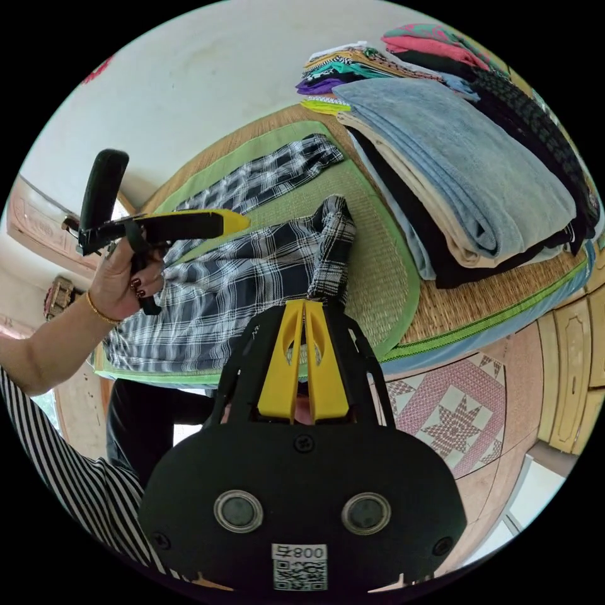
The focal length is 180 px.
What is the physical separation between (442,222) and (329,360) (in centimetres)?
14.7

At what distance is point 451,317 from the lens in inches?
5.41

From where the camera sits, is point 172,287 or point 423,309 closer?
point 423,309

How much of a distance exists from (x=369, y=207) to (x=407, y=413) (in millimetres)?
646

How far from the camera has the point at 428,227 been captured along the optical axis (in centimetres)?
12.5

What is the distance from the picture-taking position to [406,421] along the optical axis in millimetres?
486

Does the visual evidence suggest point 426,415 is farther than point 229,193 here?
Yes

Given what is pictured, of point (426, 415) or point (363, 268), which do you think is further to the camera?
point (426, 415)

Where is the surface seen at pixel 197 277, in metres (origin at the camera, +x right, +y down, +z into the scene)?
(-0.180, -0.049, 0.260)

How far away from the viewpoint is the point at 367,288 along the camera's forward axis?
0.173 meters

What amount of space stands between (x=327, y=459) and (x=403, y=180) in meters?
0.226

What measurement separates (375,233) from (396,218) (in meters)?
0.035

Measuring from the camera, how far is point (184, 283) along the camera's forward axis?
10.43 inches

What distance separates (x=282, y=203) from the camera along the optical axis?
0.247 m

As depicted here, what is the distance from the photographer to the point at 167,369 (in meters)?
0.225

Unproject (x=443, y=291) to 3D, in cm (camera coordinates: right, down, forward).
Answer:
(14.2, -1.6, 14.7)

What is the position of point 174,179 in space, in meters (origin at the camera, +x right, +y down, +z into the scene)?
(-0.550, -0.536, 0.502)

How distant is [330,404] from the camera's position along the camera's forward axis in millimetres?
61

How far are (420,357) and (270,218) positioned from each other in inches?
10.52

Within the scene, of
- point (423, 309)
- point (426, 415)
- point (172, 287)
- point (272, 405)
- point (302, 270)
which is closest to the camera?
point (272, 405)

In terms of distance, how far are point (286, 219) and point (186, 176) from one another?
1.917 ft

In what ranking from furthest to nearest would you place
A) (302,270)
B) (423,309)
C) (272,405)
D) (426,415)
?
(426,415), (302,270), (423,309), (272,405)

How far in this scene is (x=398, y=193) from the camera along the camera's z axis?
144 millimetres
